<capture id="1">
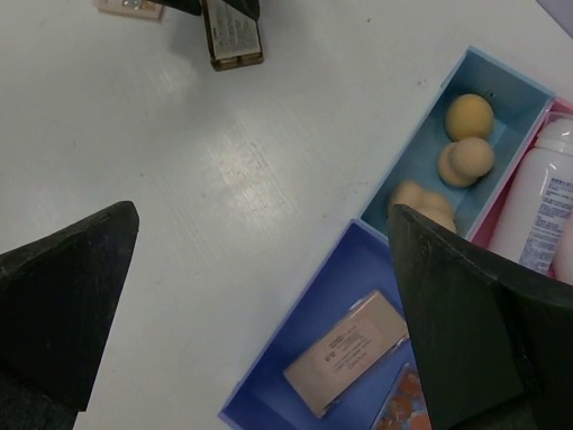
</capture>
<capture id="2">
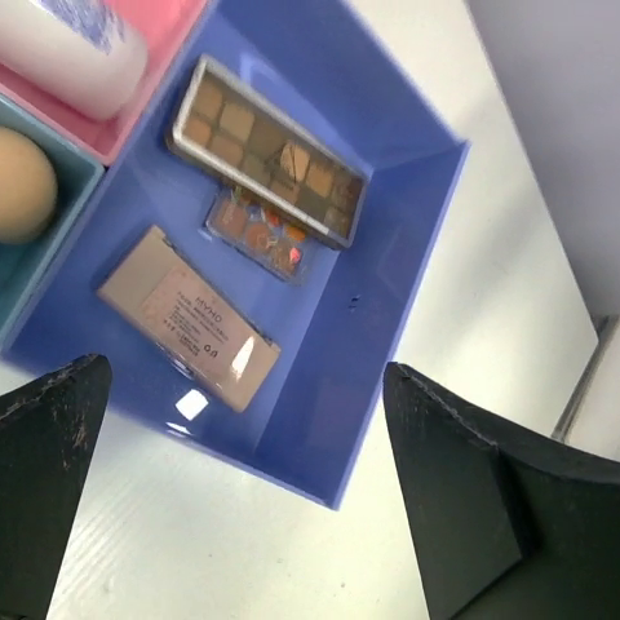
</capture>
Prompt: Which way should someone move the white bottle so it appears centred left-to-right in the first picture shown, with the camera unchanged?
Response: Left.

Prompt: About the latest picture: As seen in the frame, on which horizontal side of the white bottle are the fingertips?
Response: Right.

